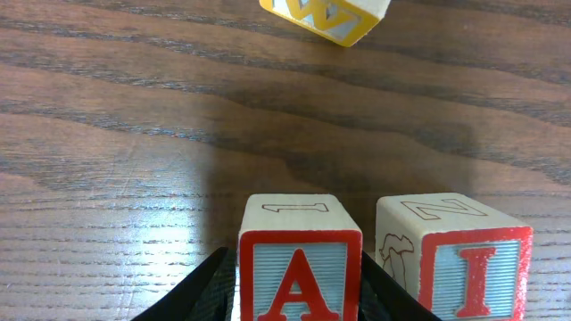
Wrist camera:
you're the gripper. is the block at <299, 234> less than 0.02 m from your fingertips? No.
